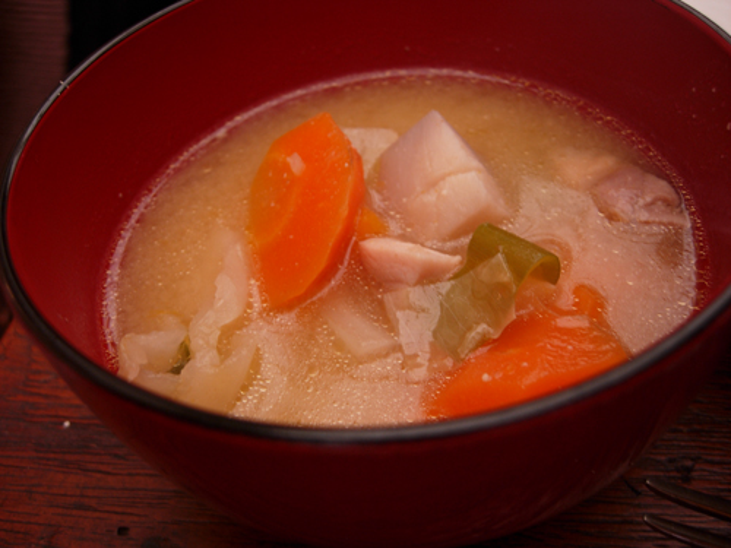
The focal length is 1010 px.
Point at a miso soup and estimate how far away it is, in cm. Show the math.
Location: (398, 256)
Endpoints: (108, 291), (692, 221)
Size in pixels = √((692 - 108)² + (291 - 221)²) = 588 px
Physical size ≈ 10.5 cm
Distance = focal length · physical size / size in pixels = 1010 · 10.5 / 588 = 18.0 cm
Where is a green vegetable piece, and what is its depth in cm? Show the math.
Location: (489, 288)
Endpoints: (443, 348), (525, 240)
Size in pixels = √((525 - 443)² + (348 - 240)²) = 136 px
Physical size ≈ 2.2 cm
Distance = focal length · physical size / size in pixels = 1010 · 2.2 / 136 = 16.3 cm
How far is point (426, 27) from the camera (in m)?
0.228
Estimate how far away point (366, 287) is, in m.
0.178
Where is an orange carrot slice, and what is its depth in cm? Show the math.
Location: (531, 360)
Endpoints: (427, 408), (605, 325)
Size in pixels = √((605 - 427)² + (408 - 325)²) = 196 px
Physical size ≈ 3.0 cm
Distance = focal length · physical size / size in pixels = 1010 · 3.0 / 196 = 15.5 cm
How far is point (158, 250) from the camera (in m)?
0.197
